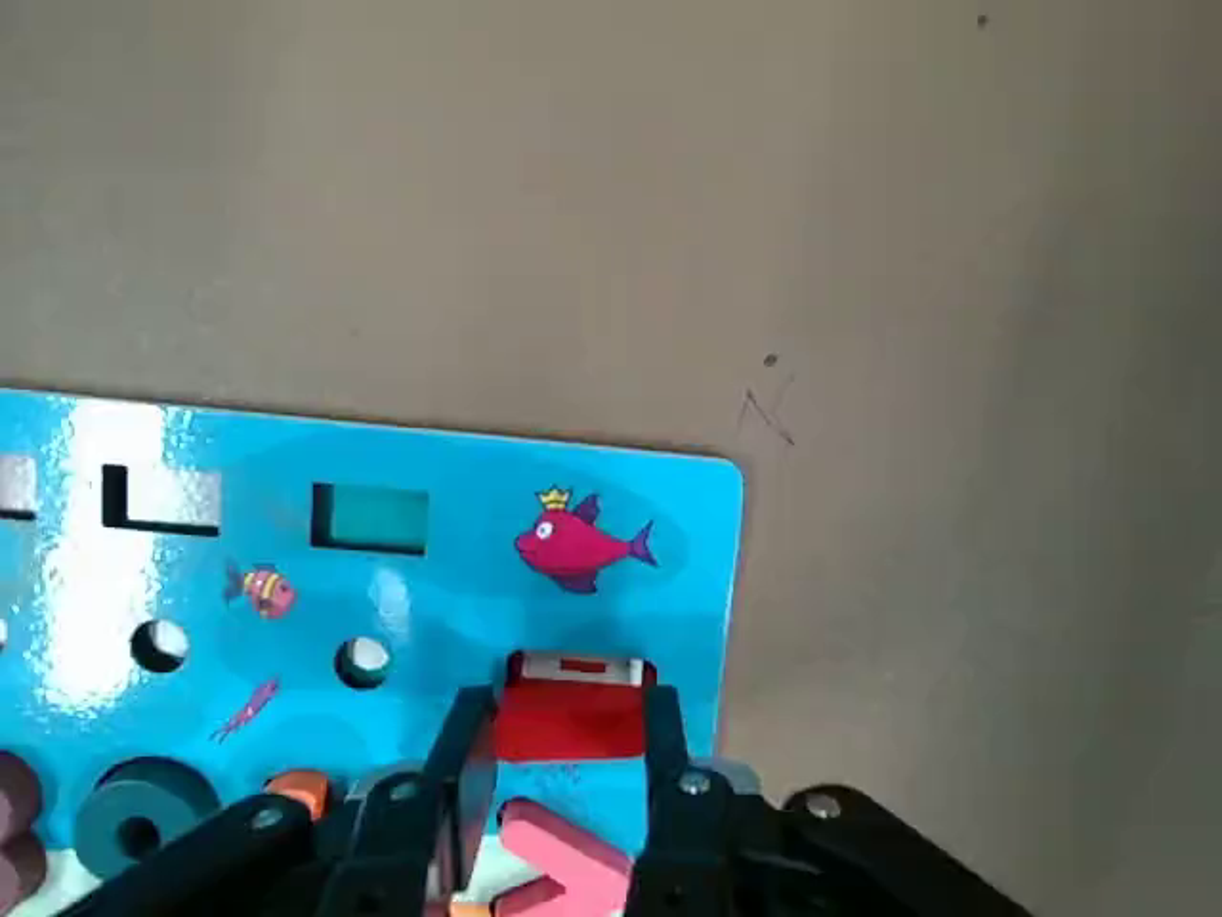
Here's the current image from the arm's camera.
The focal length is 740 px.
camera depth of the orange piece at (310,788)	176 mm
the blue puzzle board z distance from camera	176 mm
